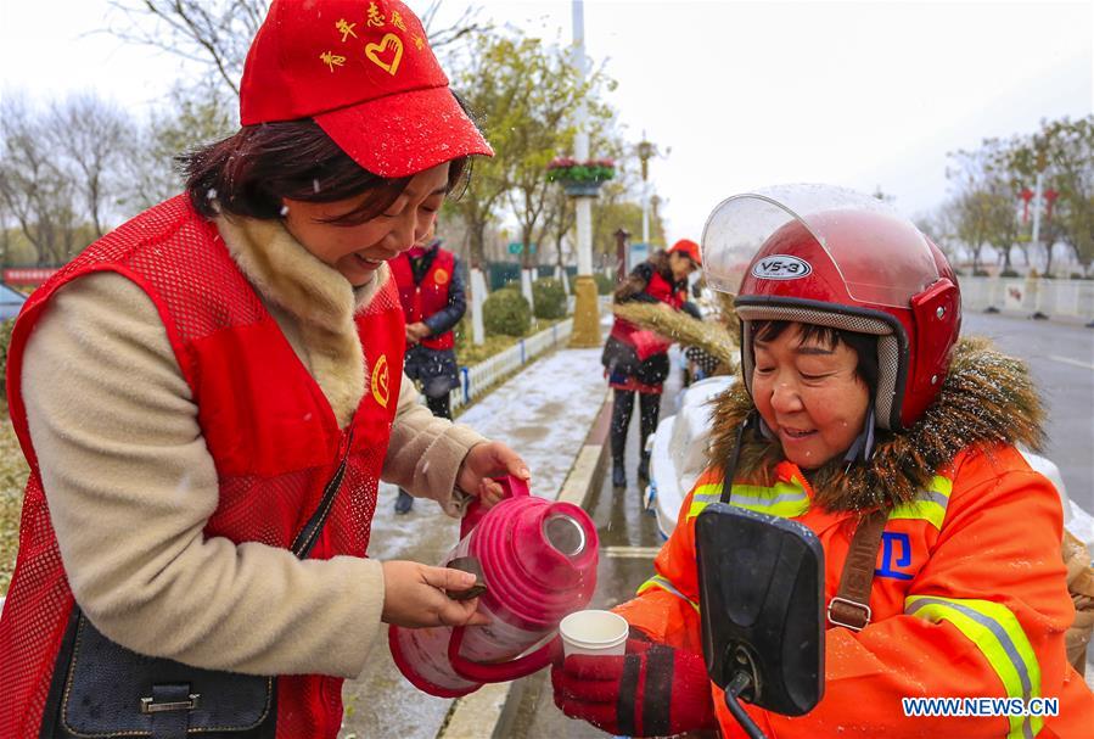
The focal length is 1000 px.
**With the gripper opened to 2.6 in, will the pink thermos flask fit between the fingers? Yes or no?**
No

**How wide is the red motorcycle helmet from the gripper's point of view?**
10.4 in

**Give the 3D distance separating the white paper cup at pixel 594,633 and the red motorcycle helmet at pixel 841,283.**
18.6 in

